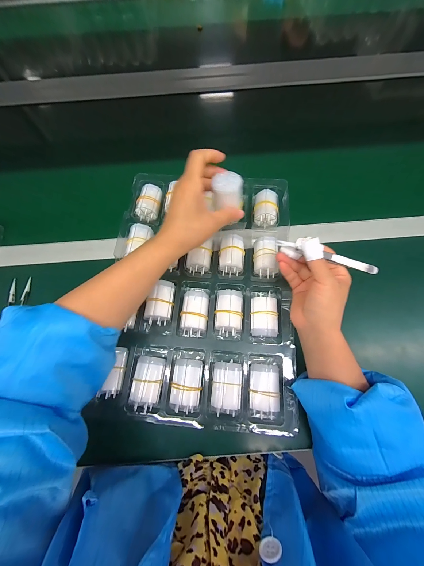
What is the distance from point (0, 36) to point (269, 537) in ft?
5.20

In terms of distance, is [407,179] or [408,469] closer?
[408,469]

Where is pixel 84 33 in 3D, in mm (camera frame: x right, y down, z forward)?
(-487, -956, 852)

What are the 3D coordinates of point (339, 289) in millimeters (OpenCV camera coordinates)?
(150, 8, 261)

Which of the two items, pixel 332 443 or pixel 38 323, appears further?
pixel 332 443

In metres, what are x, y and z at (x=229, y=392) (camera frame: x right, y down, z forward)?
(0.022, 0.138, 0.282)

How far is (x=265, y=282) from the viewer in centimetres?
36.6

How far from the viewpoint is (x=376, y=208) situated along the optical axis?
2.033 feet

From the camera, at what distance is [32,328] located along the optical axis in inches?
8.09

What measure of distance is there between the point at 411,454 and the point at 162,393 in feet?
0.89

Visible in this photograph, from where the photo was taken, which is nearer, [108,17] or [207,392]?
[207,392]

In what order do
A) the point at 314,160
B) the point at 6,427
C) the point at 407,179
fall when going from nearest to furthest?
the point at 6,427 → the point at 407,179 → the point at 314,160

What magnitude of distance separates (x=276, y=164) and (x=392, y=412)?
0.77 m

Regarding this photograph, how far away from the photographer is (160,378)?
0.30m

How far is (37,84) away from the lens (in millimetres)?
681

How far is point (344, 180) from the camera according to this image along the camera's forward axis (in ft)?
2.21

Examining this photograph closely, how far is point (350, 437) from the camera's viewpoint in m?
0.23

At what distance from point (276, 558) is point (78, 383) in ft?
0.76

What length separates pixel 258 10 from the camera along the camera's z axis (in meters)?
1.34

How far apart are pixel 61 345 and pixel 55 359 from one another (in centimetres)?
1.3

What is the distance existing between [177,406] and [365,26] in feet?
4.88

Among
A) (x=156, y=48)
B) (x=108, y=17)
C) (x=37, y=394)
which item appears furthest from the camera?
(x=156, y=48)

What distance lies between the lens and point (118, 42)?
0.88 metres
